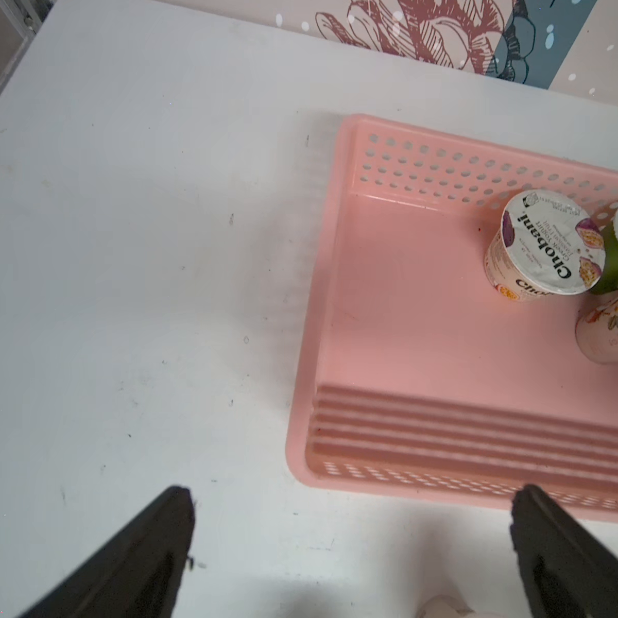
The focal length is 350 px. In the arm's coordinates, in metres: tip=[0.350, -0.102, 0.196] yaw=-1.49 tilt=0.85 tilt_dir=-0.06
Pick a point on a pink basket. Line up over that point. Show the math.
Pink basket: pixel (453, 402)
Going straight down, the gripper lands at: (324, 473)
Offset right in the image ≈ 0.114 m
Offset up in the image ≈ 0.044 m
Image right, in the arm's axes = (cos(yaw), sin(yaw)) = (cos(-1.49), sin(-1.49)) = (0.081, -0.997)
Image up, in the arm's axes = (-sin(yaw), cos(yaw)) = (0.997, 0.081)
Move = offset right · image right + offset up · image up = 0.114 · (0.081, -0.997) + 0.044 · (0.997, 0.081) = (0.053, -0.110) m
Goal = tip + move = (0.350, -0.102) + (0.053, -0.110) = (0.403, -0.212) m
Distance to move = √(0.053² + (-0.110)²) = 0.122 m
Lined up before the move (within 0.02 m)? 0.122 ≥ 0.02, so no
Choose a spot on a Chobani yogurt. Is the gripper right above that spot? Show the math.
Chobani yogurt: pixel (546, 254)
Going straight down, the gripper lands at: (324, 473)
Offset right in the image ≈ 0.182 m
Offset up in the image ≈ 0.151 m
Image right, in the arm's axes = (cos(yaw), sin(yaw)) = (cos(-1.49), sin(-1.49)) = (0.081, -0.997)
Image up, in the arm's axes = (-sin(yaw), cos(yaw)) = (0.997, 0.081)
Move = offset right · image right + offset up · image up = 0.182 · (0.081, -0.997) + 0.151 · (0.997, 0.081) = (0.165, -0.169) m
Goal = tip + move = (0.350, -0.102) + (0.165, -0.169) = (0.515, -0.271) m
Distance to move = √(0.165² + (-0.169)²) = 0.236 m
Lined up (within 0.02 m)? 0.236 ≥ 0.02, so no
